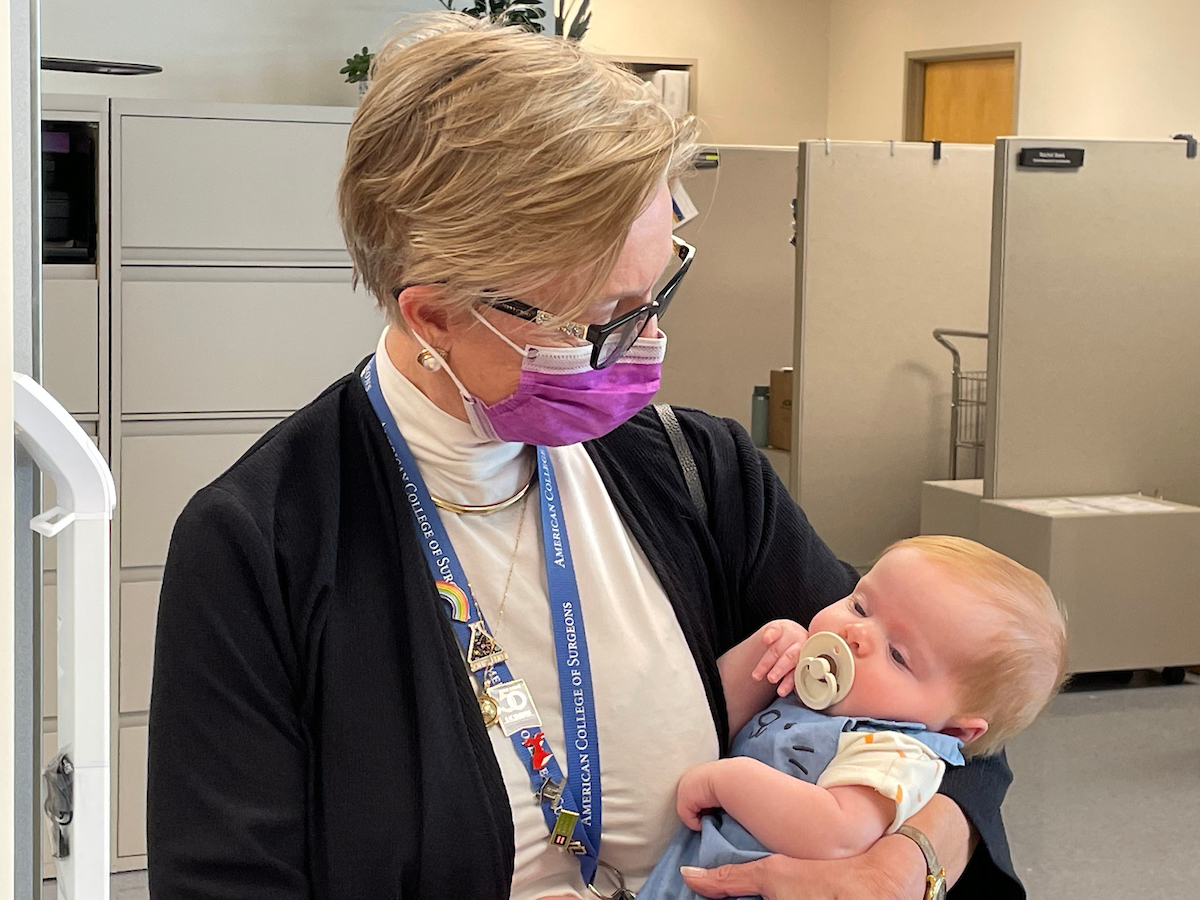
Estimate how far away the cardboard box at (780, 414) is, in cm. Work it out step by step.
Edges: (781, 368), (779, 449)
Physical size: about 32.9 cm
Apparent size = sqrt((781 - 779)^2 + (449 - 368)^2) = 81 px
Focal length: about 1320 px
Depth = focal length * physical size / apparent size = 1320 * 32.9 / 81 = 536.1 cm
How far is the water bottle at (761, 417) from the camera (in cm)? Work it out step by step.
Edges: (761, 385), (758, 447)
Physical size: about 25.4 cm
Apparent size = sqrt((761 - 758)^2 + (447 - 385)^2) = 62 px
Depth = focal length * physical size / apparent size = 1320 * 25.4 / 62 = 540.8 cm
